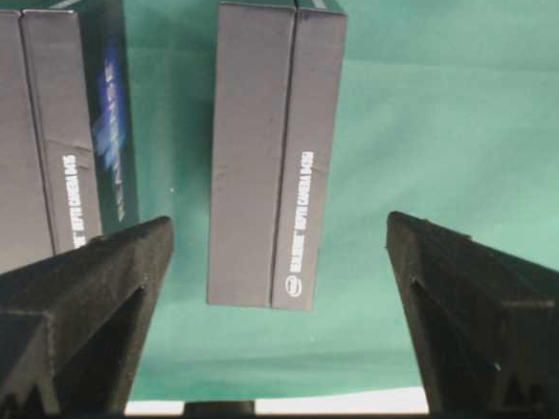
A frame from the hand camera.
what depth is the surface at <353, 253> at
39.8 cm
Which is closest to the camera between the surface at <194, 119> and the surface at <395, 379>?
the surface at <194, 119>
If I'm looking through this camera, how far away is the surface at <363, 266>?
40.2 cm
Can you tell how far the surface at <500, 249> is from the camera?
39.9 cm
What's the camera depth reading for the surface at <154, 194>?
37.7 cm
